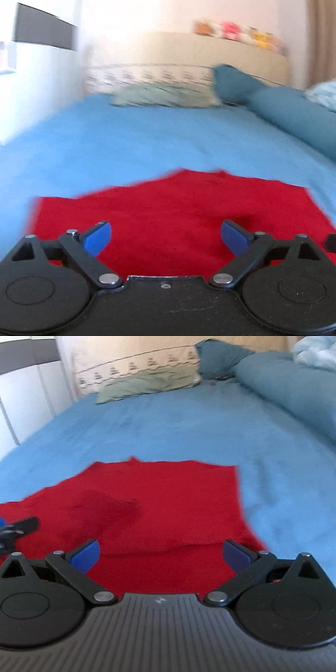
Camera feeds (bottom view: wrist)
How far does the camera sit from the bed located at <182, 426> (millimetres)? about 497 mm
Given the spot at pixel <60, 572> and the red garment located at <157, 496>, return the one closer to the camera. the spot at pixel <60, 572>
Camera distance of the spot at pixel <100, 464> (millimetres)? about 393 mm
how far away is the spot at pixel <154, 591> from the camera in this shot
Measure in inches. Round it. about 7 in
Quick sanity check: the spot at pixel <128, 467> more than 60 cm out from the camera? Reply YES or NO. NO
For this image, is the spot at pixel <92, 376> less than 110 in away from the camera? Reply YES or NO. YES
